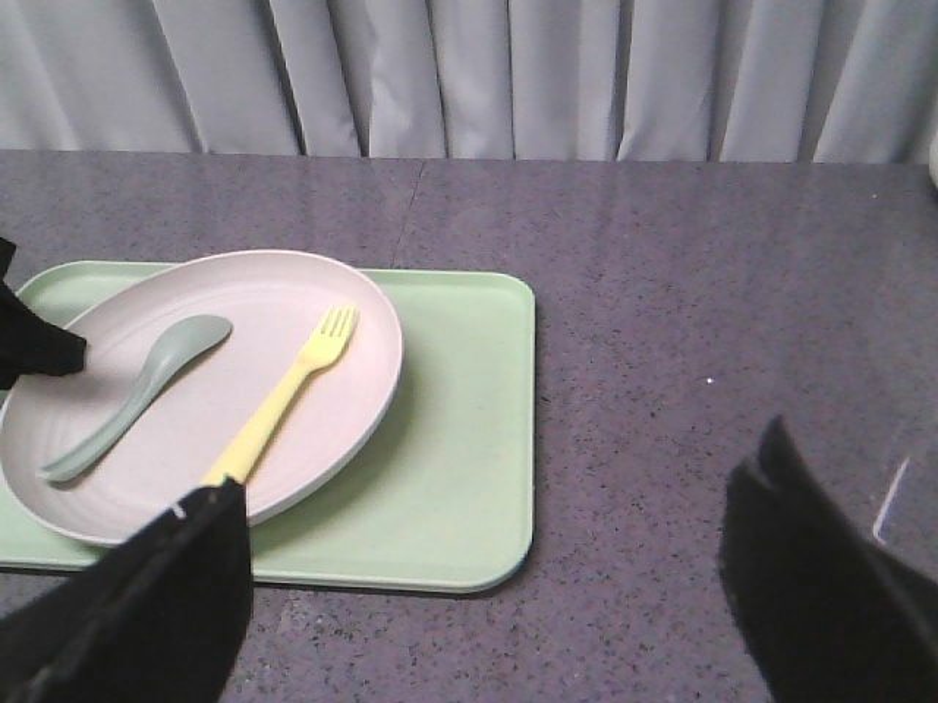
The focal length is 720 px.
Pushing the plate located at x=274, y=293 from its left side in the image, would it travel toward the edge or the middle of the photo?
the middle

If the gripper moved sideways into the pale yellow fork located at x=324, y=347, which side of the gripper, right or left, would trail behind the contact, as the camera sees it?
right

